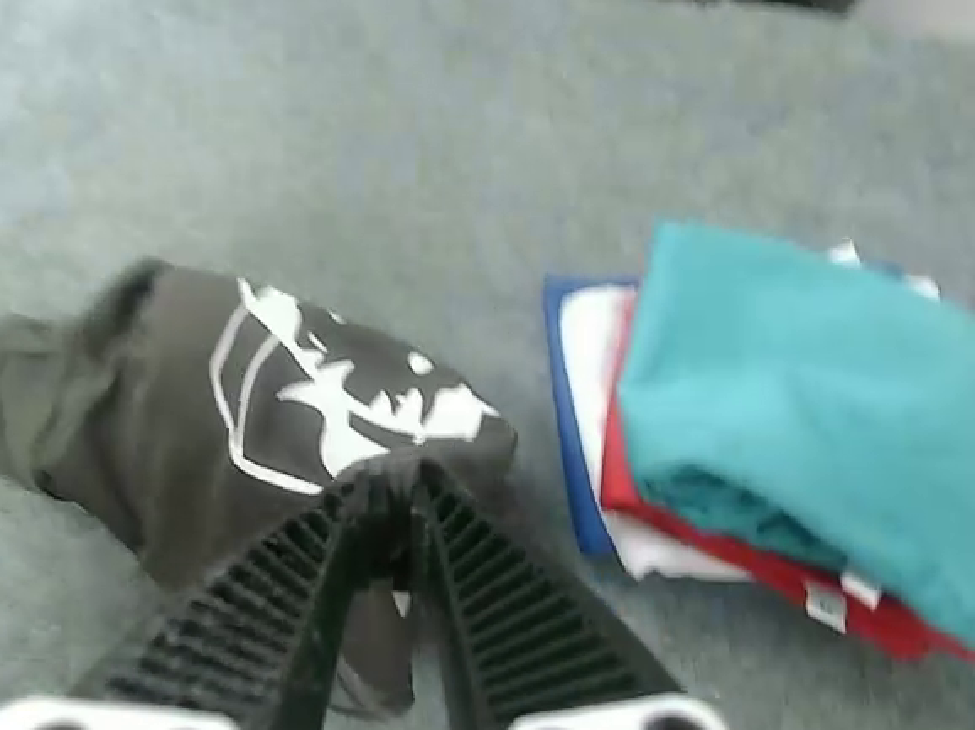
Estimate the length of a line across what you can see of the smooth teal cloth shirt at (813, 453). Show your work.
Real size ≈ 12.4 cm
Endpoints: (772, 548), (890, 279)
Apparent size = √((890 − 772)² + (548 − 279)²) = 294 px
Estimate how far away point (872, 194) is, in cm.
40.8
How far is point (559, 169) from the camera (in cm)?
41.1
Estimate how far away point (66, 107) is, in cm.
42.2
